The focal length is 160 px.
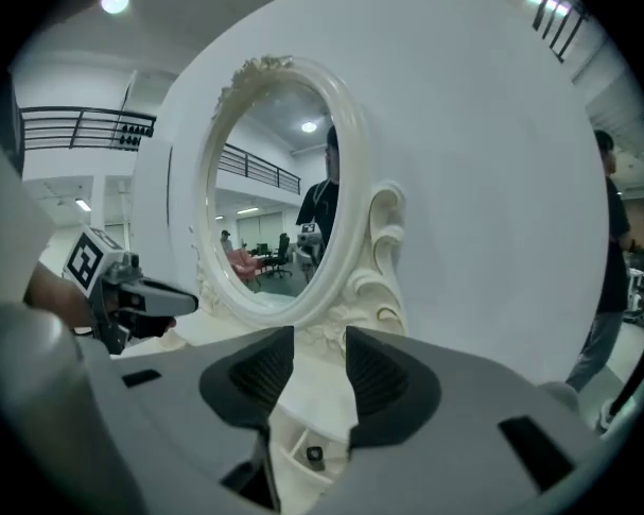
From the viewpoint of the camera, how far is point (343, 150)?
220 millimetres

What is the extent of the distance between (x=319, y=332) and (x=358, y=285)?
135mm

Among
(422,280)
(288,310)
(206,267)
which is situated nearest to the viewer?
(422,280)

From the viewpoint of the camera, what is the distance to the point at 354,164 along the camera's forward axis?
21.2 cm

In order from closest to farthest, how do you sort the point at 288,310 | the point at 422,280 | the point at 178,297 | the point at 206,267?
the point at 178,297, the point at 422,280, the point at 288,310, the point at 206,267

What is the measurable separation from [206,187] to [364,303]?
1.837ft

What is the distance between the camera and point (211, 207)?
17.53 inches

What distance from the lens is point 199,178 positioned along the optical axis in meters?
0.401

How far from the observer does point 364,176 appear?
0.208 metres

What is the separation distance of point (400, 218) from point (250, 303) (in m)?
0.392

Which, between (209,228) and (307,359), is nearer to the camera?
(307,359)

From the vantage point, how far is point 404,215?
209mm

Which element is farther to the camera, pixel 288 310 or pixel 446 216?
pixel 288 310

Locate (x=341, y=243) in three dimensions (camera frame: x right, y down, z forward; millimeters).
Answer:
(29, -21, 243)

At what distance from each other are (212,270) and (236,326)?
18.5cm

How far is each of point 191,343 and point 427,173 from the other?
65.3 cm

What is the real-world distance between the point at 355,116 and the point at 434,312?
0.330 m

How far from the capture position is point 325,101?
0.747 ft

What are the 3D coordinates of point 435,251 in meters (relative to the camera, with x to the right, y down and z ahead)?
(0.163, -0.008, 0.202)

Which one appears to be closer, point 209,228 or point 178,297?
point 178,297

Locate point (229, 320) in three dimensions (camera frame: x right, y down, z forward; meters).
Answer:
(-0.289, 0.200, 0.447)

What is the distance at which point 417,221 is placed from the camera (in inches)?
8.08

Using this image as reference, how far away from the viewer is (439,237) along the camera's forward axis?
197mm
